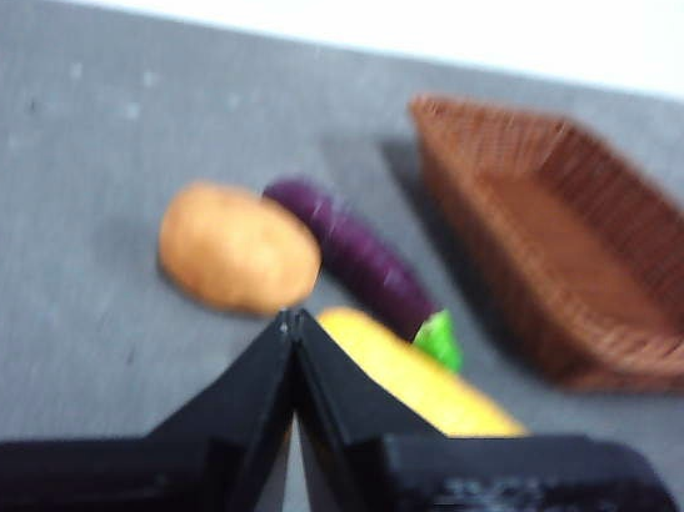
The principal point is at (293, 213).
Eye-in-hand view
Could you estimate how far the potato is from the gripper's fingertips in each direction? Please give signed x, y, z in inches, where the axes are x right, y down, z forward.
(-1.1, -0.3, 6.3)
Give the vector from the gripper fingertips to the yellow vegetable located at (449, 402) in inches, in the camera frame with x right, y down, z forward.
(2.7, 2.2, 4.6)
